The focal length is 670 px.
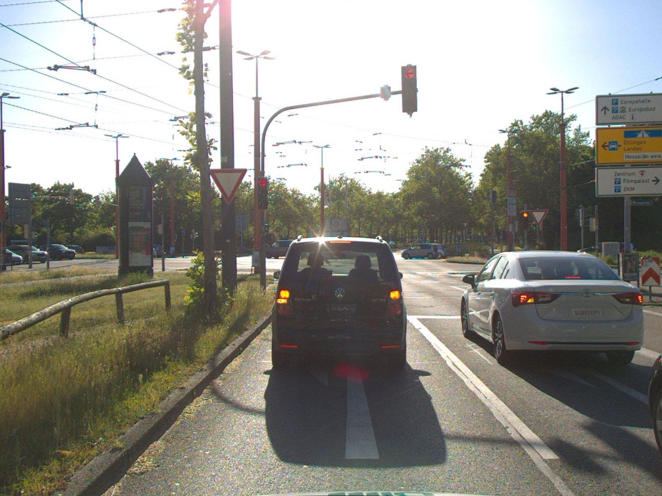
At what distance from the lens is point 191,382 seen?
688cm

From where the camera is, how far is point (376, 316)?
7918 mm

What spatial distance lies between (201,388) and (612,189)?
748 inches

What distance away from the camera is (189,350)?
8592 mm

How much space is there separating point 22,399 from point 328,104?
13.6 m

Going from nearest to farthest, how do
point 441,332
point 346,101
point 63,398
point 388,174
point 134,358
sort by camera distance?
point 63,398
point 134,358
point 441,332
point 346,101
point 388,174

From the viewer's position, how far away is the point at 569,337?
26.4ft

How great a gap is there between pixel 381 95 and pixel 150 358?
36.3ft

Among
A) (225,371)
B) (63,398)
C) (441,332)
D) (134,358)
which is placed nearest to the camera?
(63,398)

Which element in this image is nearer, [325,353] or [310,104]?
[325,353]

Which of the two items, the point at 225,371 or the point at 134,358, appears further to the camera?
the point at 225,371

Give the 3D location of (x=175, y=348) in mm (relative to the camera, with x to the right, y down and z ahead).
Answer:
(-2029, 1248, 8780)

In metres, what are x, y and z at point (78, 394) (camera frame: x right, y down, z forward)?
(-2.24, 1.24, 5.98)

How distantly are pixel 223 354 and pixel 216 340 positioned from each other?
110cm

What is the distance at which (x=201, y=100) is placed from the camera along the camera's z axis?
1227 centimetres

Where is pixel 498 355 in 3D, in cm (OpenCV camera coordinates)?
(240, 147, 953)

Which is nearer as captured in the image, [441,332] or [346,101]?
[441,332]

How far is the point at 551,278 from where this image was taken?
27.8 feet

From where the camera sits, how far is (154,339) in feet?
27.9

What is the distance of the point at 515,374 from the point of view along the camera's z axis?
815 centimetres

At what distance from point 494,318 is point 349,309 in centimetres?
256

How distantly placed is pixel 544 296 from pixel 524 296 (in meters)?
0.29

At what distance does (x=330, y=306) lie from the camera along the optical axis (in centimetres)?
805
